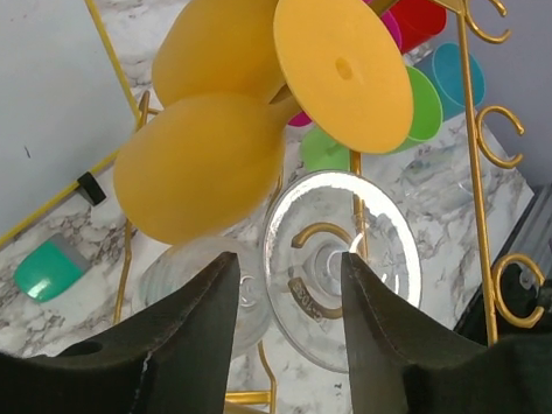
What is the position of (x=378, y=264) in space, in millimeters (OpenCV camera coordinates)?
(37, 21, 163)

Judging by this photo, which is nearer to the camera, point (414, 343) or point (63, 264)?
point (414, 343)

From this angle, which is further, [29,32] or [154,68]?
[29,32]

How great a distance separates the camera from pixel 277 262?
0.146 metres

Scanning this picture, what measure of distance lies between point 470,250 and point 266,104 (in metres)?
0.556

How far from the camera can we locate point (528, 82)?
728 millimetres

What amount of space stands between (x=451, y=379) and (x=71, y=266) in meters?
0.422

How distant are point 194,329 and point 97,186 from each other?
0.368 m

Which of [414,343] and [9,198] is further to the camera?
[9,198]

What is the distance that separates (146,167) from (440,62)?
402 millimetres

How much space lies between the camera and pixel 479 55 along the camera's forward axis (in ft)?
2.477

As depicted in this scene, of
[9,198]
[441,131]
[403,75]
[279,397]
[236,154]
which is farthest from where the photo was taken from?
[441,131]

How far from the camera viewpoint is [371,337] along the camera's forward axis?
8.2 cm

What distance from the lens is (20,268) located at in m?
0.400

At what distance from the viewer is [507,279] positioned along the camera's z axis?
69.4cm

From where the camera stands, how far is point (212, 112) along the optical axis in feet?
0.760

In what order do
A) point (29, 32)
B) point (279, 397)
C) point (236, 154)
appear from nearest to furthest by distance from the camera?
point (236, 154), point (29, 32), point (279, 397)

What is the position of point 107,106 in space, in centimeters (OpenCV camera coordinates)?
(-14.9, -8.9, 41.7)

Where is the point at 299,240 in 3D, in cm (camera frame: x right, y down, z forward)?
(0.8, 1.1, 15.1)

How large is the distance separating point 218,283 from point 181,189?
0.440 feet

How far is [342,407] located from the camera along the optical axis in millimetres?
522

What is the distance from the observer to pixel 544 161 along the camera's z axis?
2.614ft
